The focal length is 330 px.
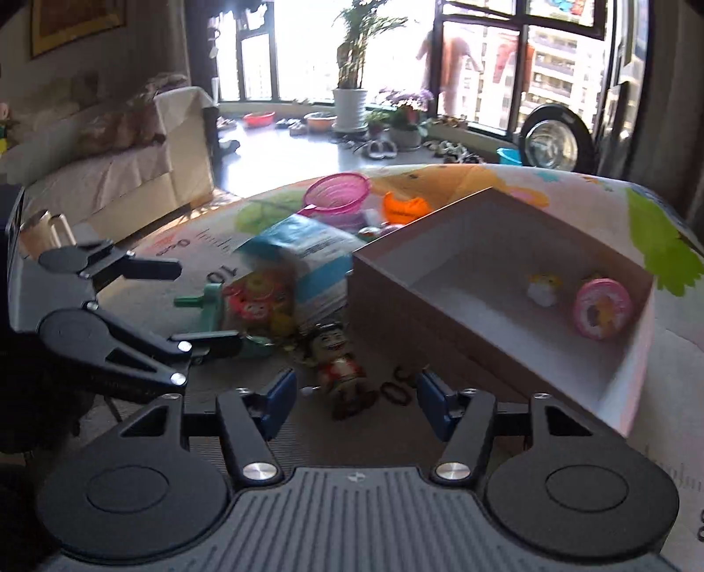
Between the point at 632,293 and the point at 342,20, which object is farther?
the point at 342,20

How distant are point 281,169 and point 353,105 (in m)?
0.95

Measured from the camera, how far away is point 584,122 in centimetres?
111.8

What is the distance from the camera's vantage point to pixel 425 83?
89.46 inches

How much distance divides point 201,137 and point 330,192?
142.0 centimetres

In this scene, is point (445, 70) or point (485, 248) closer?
point (485, 248)

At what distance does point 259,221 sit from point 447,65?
8.669 ft

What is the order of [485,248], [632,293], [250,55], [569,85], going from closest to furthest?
1. [632,293]
2. [485,248]
3. [569,85]
4. [250,55]

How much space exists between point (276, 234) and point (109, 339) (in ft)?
0.54

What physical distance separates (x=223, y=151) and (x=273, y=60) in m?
1.66

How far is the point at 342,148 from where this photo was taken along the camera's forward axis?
232.8 centimetres

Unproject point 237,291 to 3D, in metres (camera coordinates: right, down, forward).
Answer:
(-0.096, -0.005, 0.249)

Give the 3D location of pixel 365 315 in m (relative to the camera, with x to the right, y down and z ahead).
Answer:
(0.006, 0.012, 0.221)

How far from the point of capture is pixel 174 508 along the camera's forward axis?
0.04 meters

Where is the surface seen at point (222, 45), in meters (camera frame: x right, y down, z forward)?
(-1.790, -3.366, 3.117)

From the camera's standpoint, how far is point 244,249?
0.892ft

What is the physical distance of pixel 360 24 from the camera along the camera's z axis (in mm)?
1990

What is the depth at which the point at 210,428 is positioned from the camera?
3.07 inches

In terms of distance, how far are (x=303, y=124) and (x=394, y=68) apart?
1.02m

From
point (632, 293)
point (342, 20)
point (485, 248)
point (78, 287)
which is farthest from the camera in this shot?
point (342, 20)

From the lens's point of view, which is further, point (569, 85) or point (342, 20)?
point (342, 20)

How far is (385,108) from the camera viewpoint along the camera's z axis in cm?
233.5

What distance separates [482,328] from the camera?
0.25 meters
